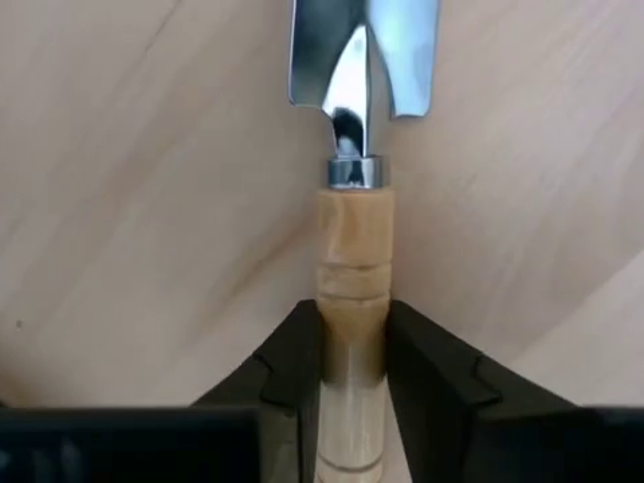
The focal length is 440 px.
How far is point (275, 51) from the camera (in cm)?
9.0
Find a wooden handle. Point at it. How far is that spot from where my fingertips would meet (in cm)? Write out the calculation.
Where the fingertips would meet: at (350, 317), depth: about 10.9 cm
Wooden handle: at (354, 212), depth: about 8.6 cm
Forward = object depth - fingertip depth = 8.6 - 10.9 = -2.3 cm
Right of the fingertips: about -0.1 cm
Down from the fingertips: about -2.5 cm
Distance = sqrt(forward^2 + right^2 + down^2) = sqrt((-2.3)^2 + (-0.1)^2 + (-2.5)^2) = 3.4 cm
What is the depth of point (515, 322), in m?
0.10
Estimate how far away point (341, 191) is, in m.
0.09
